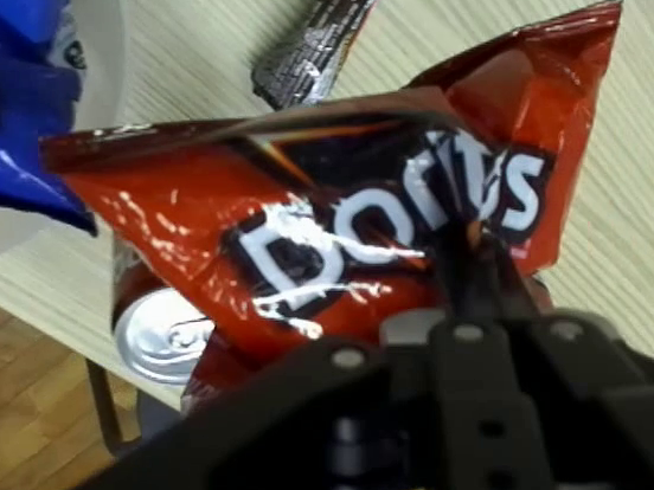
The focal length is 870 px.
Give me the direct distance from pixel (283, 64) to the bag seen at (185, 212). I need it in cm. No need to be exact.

The distance is about 23 centimetres.

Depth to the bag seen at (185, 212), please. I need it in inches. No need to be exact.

6 inches, roughly.

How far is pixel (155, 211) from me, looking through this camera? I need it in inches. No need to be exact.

The camera is 6 inches from pixel (155, 211).

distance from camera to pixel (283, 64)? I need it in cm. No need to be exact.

It's 38 centimetres away.

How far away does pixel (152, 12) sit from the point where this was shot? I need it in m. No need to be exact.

It's 0.37 metres away.

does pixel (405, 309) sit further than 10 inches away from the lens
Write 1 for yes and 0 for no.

0

